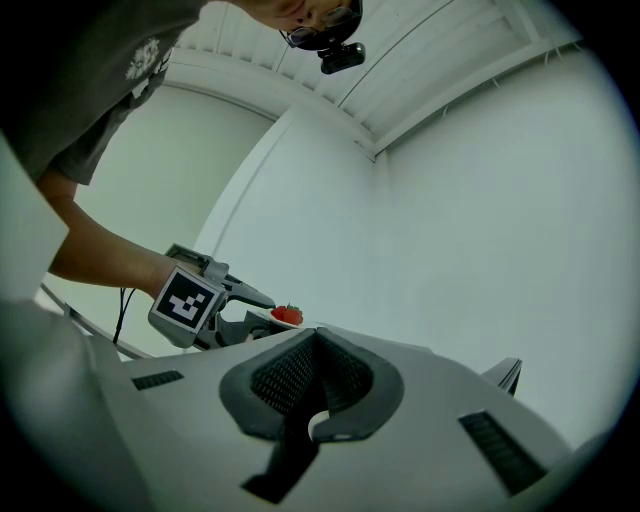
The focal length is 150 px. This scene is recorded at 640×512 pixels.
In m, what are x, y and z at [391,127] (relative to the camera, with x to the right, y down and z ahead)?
(0.662, -1.244, 1.125)

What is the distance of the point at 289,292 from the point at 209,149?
0.981 m

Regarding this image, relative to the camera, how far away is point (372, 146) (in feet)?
3.501

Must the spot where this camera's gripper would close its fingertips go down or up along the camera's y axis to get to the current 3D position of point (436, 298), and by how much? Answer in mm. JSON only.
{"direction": "down", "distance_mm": 157}

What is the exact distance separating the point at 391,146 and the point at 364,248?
1095mm

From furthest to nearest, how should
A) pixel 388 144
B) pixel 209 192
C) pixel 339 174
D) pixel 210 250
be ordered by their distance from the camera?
pixel 388 144
pixel 339 174
pixel 209 192
pixel 210 250

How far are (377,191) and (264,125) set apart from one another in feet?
3.100

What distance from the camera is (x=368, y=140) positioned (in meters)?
1.051

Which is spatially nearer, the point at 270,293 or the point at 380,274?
the point at 270,293

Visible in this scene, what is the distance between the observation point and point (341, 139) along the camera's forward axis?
36.57 inches

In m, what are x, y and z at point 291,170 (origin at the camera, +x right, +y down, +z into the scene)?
(-0.171, -0.477, 0.764)

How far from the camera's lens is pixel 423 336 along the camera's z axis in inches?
24.51

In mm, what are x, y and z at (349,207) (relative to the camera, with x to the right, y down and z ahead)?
(168, -309, 919)

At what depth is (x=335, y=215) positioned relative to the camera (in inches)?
34.25

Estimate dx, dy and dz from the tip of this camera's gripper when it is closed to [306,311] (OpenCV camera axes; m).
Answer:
(-0.077, 0.231, 0.655)

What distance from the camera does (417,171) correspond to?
1014mm

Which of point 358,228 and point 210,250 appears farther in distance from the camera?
point 358,228

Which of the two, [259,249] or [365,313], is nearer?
[259,249]

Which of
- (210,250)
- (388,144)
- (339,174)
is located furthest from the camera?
(388,144)

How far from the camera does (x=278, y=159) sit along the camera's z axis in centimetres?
73.2

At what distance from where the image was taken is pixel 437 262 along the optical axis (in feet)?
2.314

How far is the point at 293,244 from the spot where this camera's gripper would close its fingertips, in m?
0.674

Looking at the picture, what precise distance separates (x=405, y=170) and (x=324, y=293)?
123.0cm

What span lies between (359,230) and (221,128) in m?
1.139

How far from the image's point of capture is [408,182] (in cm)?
105.8

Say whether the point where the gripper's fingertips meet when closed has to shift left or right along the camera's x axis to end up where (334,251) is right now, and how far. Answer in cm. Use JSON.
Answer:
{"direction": "right", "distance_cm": 7.4}

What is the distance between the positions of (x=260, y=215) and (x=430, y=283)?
3.064ft
